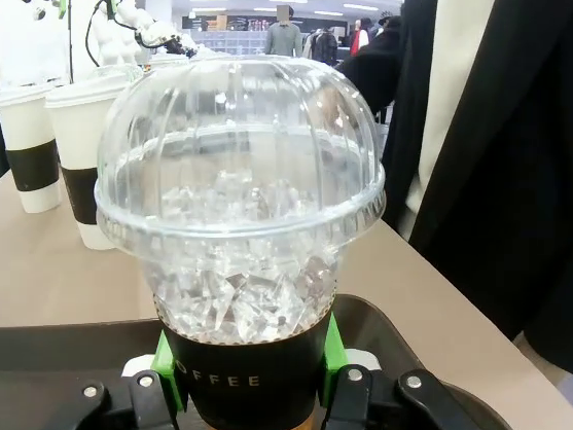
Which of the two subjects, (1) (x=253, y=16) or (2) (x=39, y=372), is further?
(1) (x=253, y=16)

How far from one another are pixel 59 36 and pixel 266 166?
2783 millimetres

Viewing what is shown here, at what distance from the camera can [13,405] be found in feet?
0.554

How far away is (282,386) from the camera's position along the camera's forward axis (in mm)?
101

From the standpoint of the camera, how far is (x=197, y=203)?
0.245ft

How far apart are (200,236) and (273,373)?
4.8 centimetres

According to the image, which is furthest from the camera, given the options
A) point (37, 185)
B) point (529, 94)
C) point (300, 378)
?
point (37, 185)

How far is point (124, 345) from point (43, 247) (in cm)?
21.6

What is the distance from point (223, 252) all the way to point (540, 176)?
1.097 feet

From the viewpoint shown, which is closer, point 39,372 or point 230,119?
point 230,119

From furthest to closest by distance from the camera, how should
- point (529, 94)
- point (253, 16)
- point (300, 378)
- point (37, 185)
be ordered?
point (253, 16), point (37, 185), point (529, 94), point (300, 378)

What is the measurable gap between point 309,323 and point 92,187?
0.982 feet

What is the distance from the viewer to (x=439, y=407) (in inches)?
3.19

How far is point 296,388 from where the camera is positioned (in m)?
0.106

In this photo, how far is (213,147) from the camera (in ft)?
0.246

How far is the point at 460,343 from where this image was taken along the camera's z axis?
244 millimetres

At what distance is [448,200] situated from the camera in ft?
1.217

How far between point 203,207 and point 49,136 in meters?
0.458

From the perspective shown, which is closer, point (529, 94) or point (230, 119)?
point (230, 119)

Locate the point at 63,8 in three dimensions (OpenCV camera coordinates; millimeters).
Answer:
(-350, -321, 444)

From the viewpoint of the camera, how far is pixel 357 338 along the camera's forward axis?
0.245 m

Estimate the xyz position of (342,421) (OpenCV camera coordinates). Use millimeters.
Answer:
(13, 50, 80)

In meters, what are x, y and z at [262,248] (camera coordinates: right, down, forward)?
(-0.005, 0.007, 0.075)
